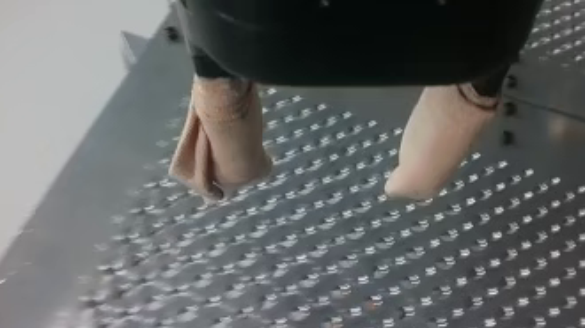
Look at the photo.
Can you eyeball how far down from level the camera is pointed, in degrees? 56
